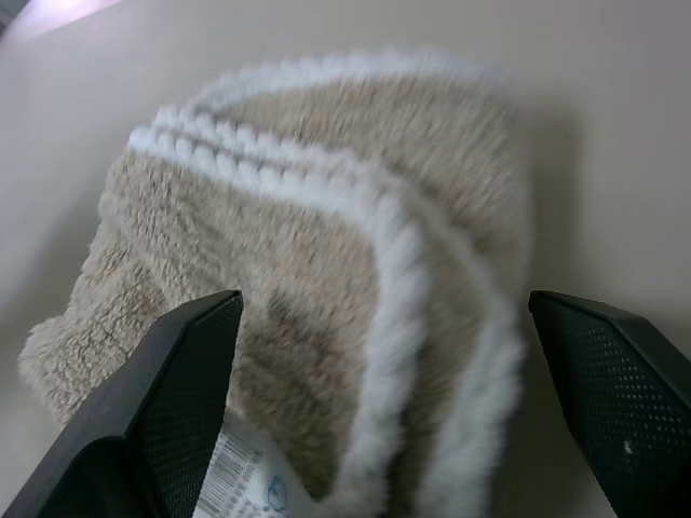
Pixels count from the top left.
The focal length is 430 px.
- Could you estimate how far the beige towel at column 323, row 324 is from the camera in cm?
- That's 9.9 centimetres.
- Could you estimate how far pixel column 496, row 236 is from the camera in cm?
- That's 9.8 centimetres.
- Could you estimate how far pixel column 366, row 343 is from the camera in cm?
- That's 9.1 centimetres.
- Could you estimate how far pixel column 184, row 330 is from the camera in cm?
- That's 7.2 centimetres.
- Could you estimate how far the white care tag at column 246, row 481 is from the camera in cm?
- That's 8.9 centimetres.
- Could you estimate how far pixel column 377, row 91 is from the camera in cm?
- That's 11.2 centimetres.
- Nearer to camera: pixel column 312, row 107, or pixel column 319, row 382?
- That would be pixel column 319, row 382.
